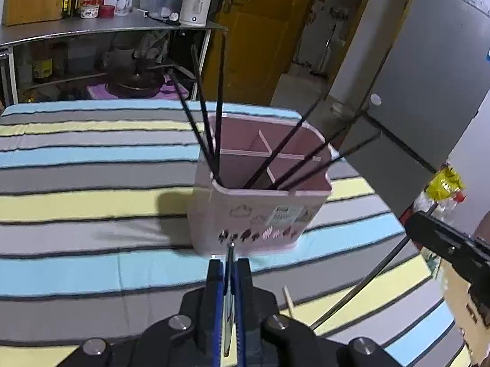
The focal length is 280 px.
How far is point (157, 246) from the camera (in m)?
0.32
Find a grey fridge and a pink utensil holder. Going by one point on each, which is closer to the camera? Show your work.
Grey fridge: pixel (435, 77), depth ≈ 86.1 cm
Pink utensil holder: pixel (257, 218), depth ≈ 30.4 cm
Depths: 30.4 < 86.1
Answer: pink utensil holder
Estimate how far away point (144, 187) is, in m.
0.38
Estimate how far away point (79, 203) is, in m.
0.33
